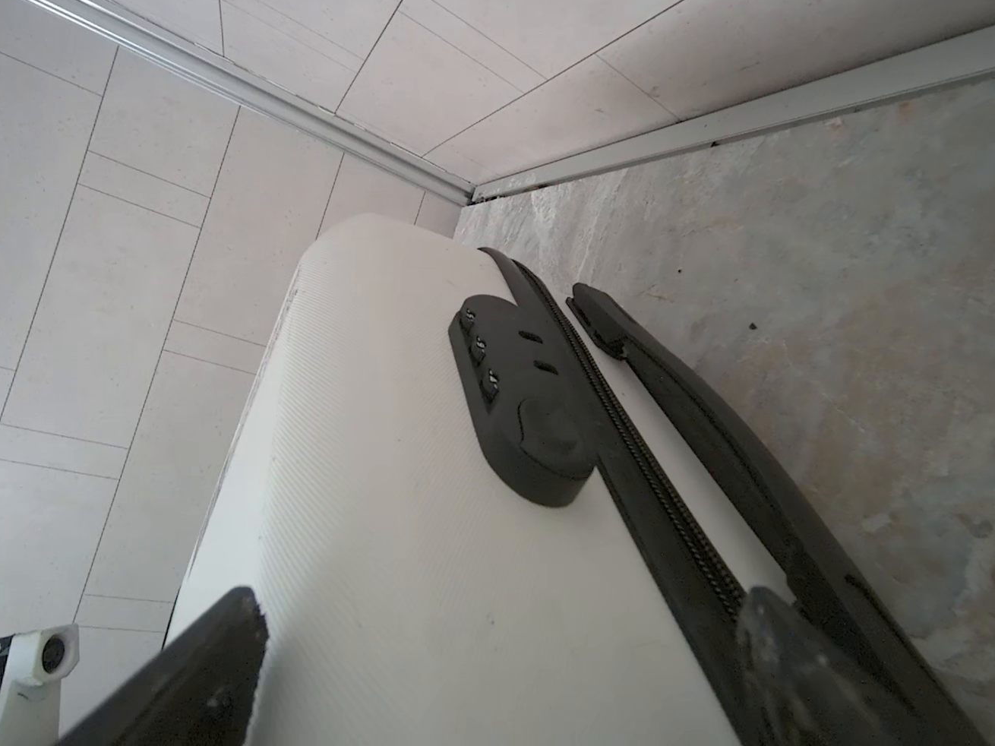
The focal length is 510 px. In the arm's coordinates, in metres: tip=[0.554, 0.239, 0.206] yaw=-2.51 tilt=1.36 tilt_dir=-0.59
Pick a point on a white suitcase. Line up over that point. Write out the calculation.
White suitcase: at (466, 614)
Spot straight below the gripper: (644, 641)
Offset right in the image ~ -0.010 m
Offset up in the image ~ 0.003 m
Image right, in the arm's axes = (cos(yaw), sin(yaw)) = (cos(-2.51), sin(-2.51)) = (-0.807, -0.590)
Image up, in the arm's axes = (-sin(yaw), cos(yaw)) = (0.590, -0.807)
Move = offset right * image right + offset up * image up = -0.010 * (-0.807, -0.590) + 0.003 * (0.590, -0.807) = (0.010, 0.003) m
New position = tip + move = (0.554, 0.239) + (0.010, 0.003) = (0.564, 0.242) m
Length of the move = sqrt(0.010**2 + 0.003**2) = 0.010 m
Lined up to begin with (within 0.02 m)? 0.010 < 0.02, so yes
